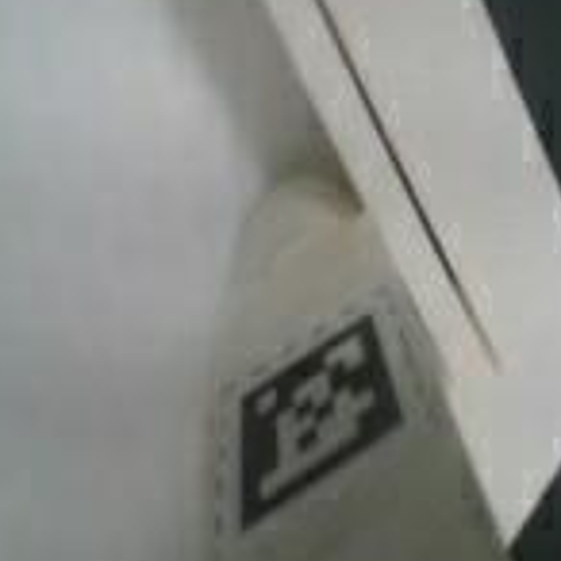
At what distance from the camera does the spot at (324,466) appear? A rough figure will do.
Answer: 70 mm
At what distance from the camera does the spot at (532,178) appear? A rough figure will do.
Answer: 108 mm
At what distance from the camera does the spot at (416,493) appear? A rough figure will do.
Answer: 60 mm
